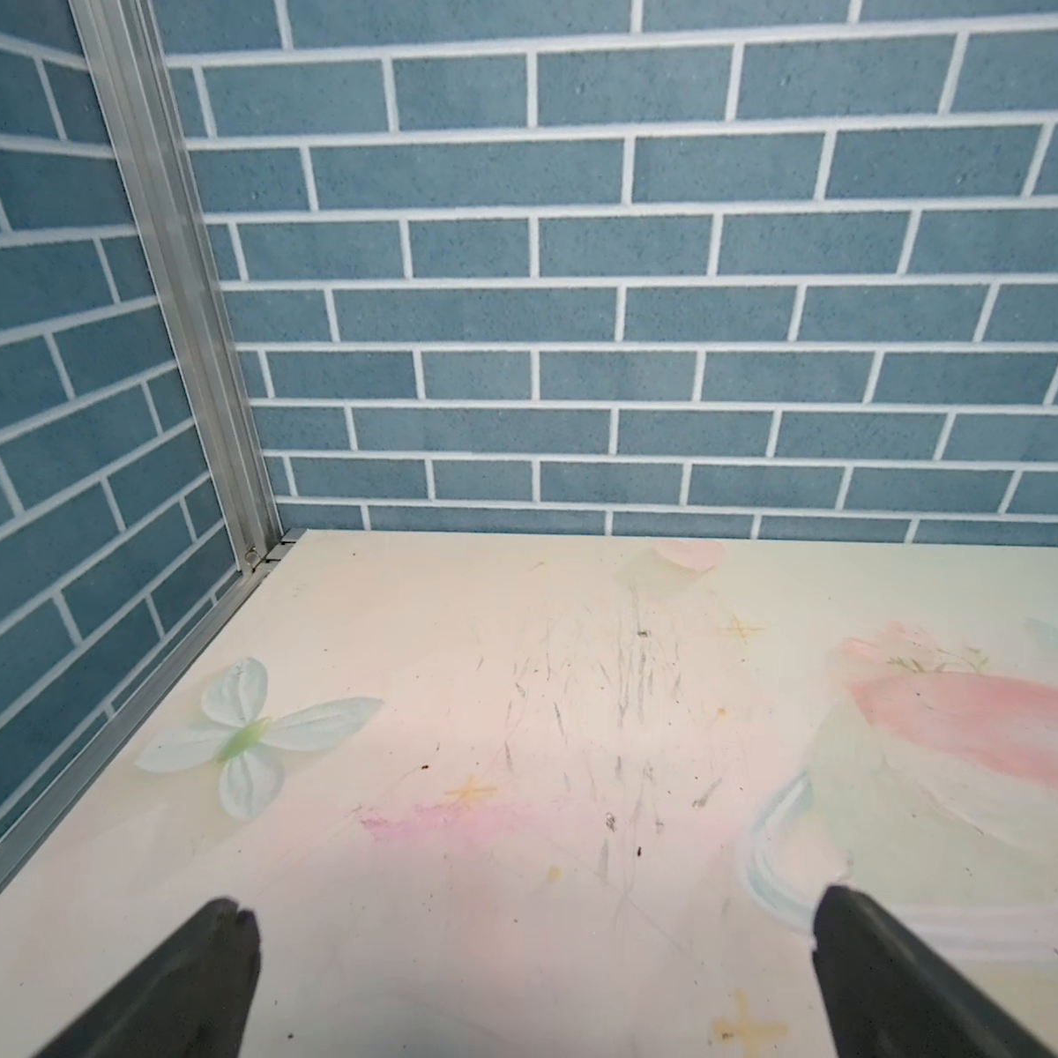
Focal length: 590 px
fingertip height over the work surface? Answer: 133 mm
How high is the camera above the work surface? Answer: 225 mm
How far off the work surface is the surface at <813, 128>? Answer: 252 mm
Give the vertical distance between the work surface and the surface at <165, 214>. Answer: 217 mm
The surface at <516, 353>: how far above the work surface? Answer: 123 mm
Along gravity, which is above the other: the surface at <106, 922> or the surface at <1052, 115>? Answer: The surface at <1052, 115>
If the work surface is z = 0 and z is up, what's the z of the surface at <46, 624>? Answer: 29 mm
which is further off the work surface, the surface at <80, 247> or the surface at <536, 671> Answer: The surface at <80, 247>
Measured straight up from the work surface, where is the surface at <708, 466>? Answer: 40 mm
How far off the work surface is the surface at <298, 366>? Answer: 114 mm
